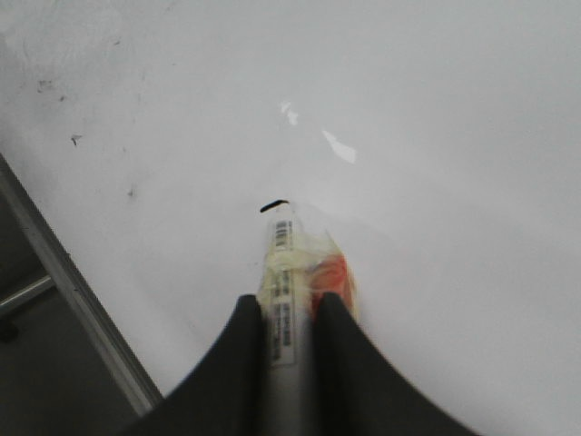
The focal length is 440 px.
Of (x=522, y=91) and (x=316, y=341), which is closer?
(x=316, y=341)

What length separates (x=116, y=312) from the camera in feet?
0.86

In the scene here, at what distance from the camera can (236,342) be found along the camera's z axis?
0.09 m

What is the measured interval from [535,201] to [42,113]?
312mm

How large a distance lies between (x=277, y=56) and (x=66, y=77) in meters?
0.17

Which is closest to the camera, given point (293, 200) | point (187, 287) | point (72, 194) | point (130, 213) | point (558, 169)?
point (558, 169)

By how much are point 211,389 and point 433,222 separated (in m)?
0.11

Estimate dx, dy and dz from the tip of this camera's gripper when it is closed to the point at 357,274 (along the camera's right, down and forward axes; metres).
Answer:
(0.025, -0.005, 0.061)

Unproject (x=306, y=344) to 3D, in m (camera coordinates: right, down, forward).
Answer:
(0.003, 0.031, 0.102)

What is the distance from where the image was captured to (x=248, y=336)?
9.1cm

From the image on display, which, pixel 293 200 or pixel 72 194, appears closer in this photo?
pixel 293 200

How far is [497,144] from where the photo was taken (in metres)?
0.15

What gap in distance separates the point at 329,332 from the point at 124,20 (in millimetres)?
245

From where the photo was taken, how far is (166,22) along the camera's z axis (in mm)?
245

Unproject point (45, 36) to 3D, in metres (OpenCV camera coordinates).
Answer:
(-0.174, -0.120, 0.315)

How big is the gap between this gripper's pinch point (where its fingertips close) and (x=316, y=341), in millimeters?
13

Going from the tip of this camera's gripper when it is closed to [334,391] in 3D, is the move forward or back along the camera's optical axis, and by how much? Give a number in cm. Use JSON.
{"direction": "back", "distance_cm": 3.6}

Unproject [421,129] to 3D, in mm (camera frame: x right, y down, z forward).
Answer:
(48, -29, 166)

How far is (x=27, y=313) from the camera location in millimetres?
1219

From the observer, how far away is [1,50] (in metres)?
0.35

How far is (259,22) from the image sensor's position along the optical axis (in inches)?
8.28

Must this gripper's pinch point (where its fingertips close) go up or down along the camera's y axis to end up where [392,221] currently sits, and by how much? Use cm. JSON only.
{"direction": "up", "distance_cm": 2.7}

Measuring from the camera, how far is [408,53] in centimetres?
17.0

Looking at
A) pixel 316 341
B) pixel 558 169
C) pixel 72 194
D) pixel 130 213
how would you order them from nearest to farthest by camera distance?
pixel 316 341
pixel 558 169
pixel 130 213
pixel 72 194

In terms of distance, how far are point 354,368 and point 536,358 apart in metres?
0.09

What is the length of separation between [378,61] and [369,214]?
6.1 centimetres

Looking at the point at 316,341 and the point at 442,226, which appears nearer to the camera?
the point at 316,341
